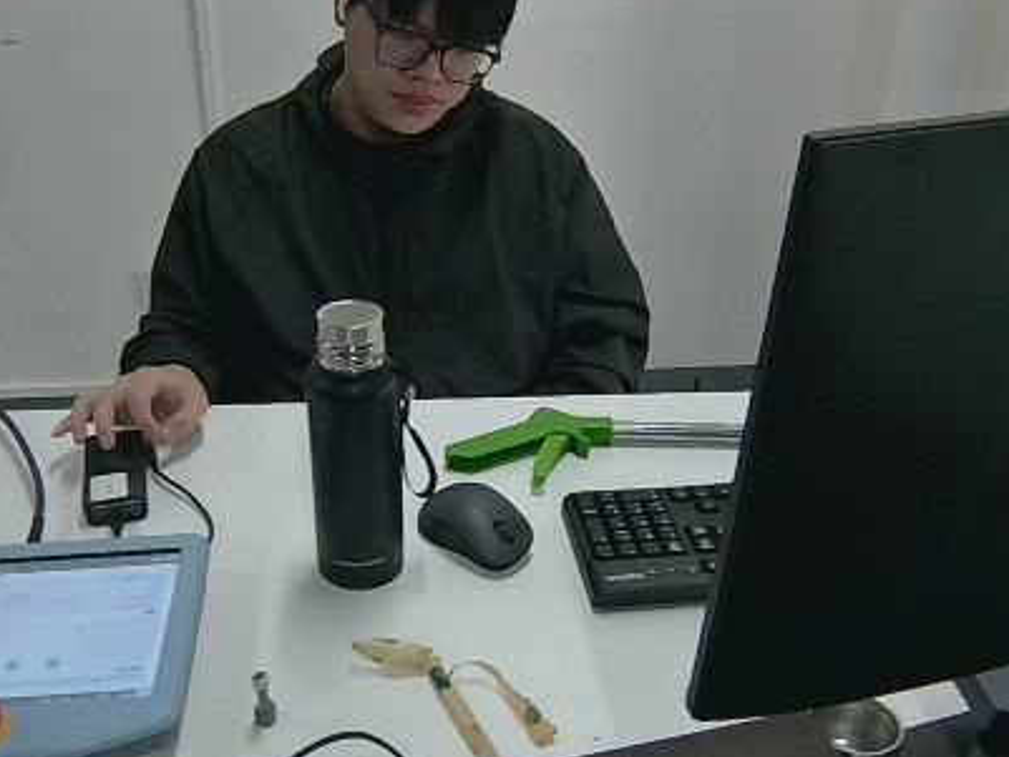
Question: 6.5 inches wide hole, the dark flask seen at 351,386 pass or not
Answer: Yes

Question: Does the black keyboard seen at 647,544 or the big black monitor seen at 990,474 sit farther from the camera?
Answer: black keyboard

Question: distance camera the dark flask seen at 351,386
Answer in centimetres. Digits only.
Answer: 82.5

